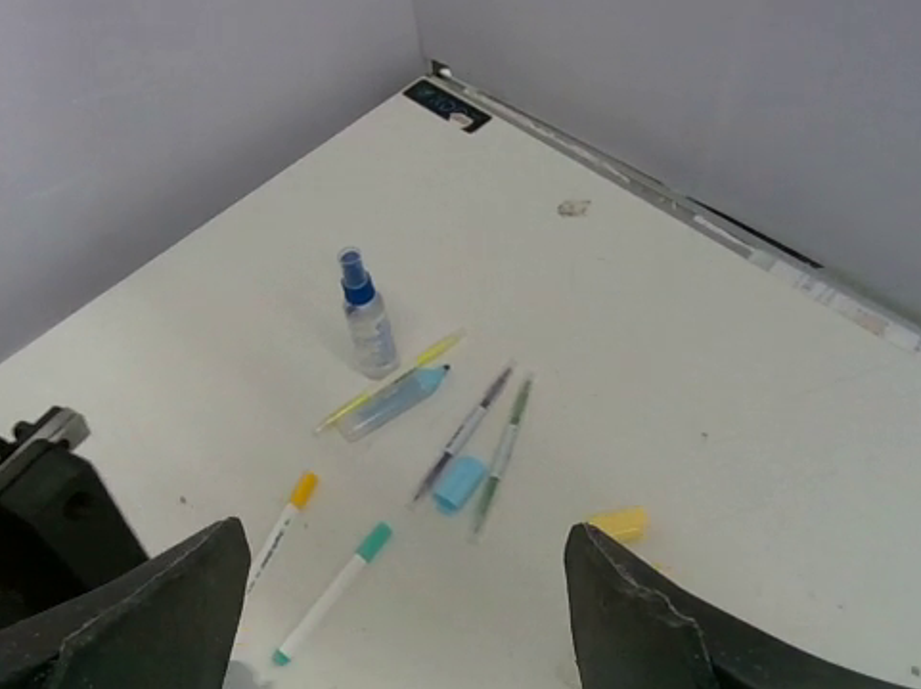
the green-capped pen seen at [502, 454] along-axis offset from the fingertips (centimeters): 28.6
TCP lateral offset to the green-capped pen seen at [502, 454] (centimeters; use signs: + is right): 5.5
